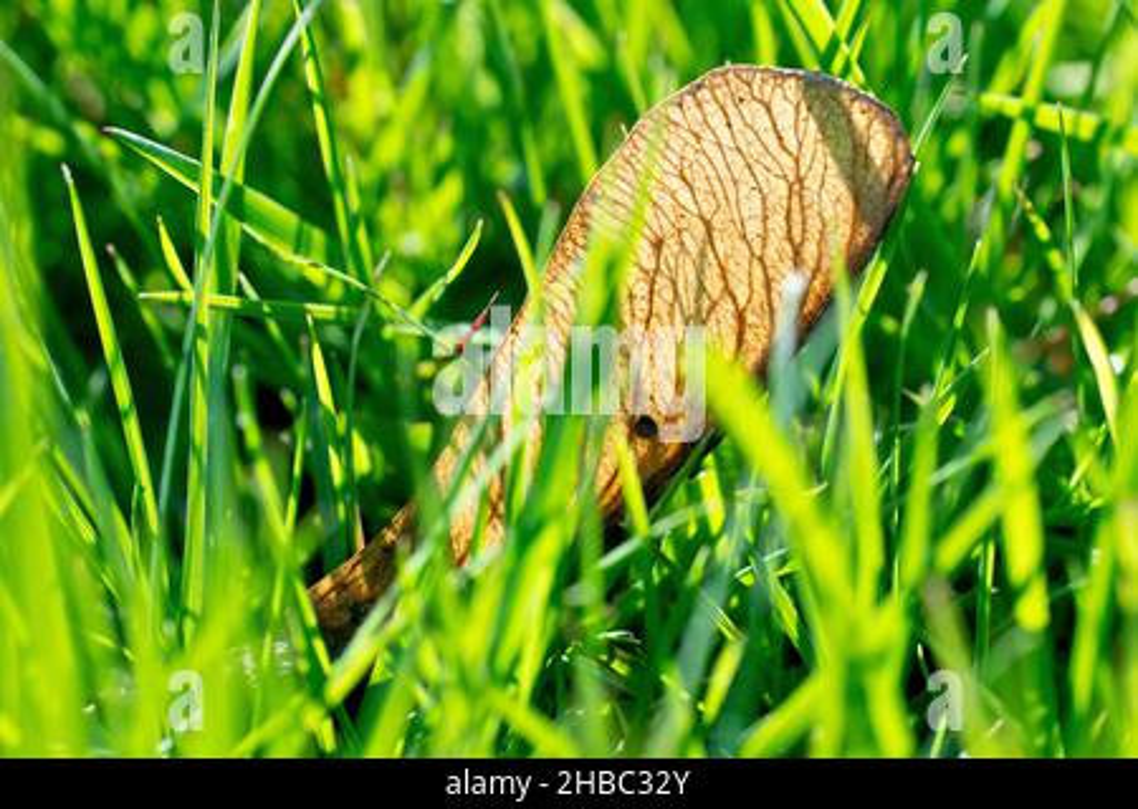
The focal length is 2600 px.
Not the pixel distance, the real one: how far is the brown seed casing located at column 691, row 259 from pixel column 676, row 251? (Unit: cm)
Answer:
0.1
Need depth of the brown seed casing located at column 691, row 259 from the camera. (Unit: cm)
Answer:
12.8
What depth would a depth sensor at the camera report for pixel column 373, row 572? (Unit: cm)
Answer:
13.2
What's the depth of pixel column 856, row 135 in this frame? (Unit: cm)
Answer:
12.4
